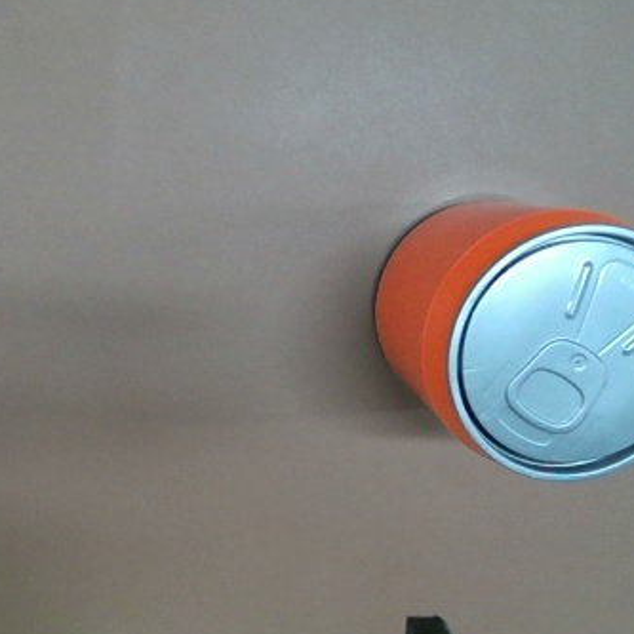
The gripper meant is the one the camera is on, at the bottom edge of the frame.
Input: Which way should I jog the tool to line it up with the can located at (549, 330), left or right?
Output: right
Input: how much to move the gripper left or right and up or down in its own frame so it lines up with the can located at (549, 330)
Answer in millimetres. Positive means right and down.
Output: (206, -45)
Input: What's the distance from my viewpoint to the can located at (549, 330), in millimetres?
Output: 455
